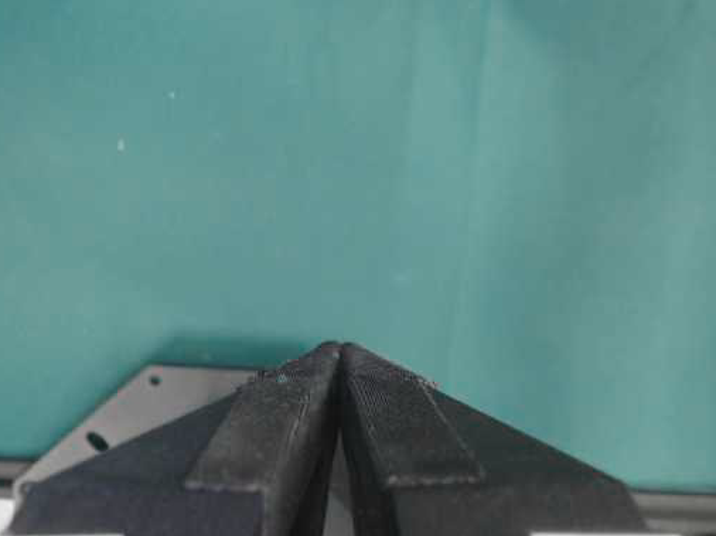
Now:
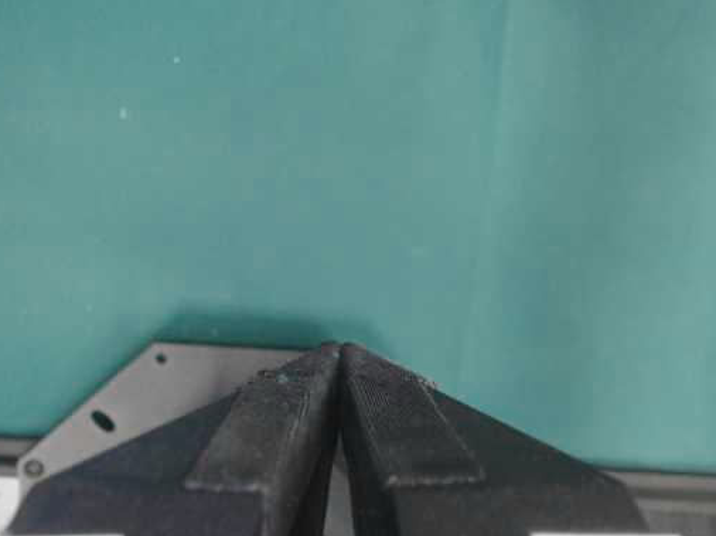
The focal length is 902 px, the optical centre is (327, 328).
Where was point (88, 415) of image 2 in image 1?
[83, 436]
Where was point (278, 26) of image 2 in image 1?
[268, 62]
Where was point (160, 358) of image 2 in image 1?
[154, 380]
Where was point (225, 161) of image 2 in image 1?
[218, 191]
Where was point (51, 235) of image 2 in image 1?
[49, 261]
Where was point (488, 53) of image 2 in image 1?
[468, 88]
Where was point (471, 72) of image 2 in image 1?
[452, 106]
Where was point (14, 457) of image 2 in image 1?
[10, 479]
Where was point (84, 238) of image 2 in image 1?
[81, 264]
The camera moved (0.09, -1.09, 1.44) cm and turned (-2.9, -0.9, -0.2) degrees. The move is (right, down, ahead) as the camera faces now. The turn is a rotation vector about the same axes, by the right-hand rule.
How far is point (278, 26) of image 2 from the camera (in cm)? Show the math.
Same point in image 1: (268, 62)
Lens distortion: small
With the camera's turn undone = (268, 62) rotated by (2.9, 0.9, 0.2) degrees = (282, 12)
Disparity in y = 12 − 26 = -14 px
Pixels from centre = 12 − 328 = -316 px
Depth = (focal length × move down − pixels from centre × move ahead) ÷ disparity = (902 × (-1.09) − (-316) × 1.44) ÷ (-14) = (-983.18 − (-455.04)) ÷ (-14) = -528.14 ÷ (-14) = 37.7 cm
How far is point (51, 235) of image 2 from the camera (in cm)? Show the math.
Same point in image 1: (49, 261)
Lens distortion: small
With the camera's turn undone = (49, 261) rotated by (2.9, 0.9, 0.2) degrees = (63, 214)
Disparity in y = 214 − 235 = -21 px
Pixels from centre = 214 − 328 = -114 px
Depth = (focal length × move down − pixels from centre × move ahead) ÷ disparity = (902 × (-1.09) − (-114) × 1.44) ÷ (-21) = (-983.18 − (-164.16)) ÷ (-21) = -819.02 ÷ (-21) = 39.0 cm
